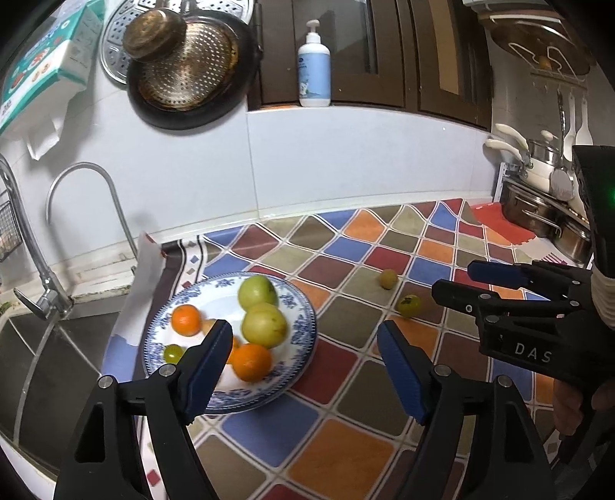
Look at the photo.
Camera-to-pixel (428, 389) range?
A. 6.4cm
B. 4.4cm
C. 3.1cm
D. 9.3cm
A.
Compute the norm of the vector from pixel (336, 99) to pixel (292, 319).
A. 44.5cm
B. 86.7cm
A.
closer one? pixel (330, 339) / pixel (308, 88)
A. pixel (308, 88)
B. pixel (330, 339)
B.
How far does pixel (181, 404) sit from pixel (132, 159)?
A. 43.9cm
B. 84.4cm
A.
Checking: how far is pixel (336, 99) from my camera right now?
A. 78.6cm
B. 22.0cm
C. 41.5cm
C.
